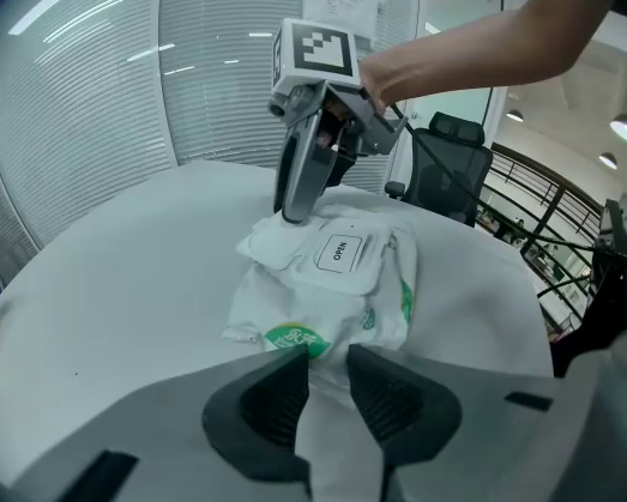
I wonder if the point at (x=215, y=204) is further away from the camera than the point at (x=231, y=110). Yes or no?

No

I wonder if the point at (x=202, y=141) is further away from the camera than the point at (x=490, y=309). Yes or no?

Yes

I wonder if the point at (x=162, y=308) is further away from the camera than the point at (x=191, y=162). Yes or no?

No

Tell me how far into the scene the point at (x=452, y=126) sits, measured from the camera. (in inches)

Roughly 32.3 in

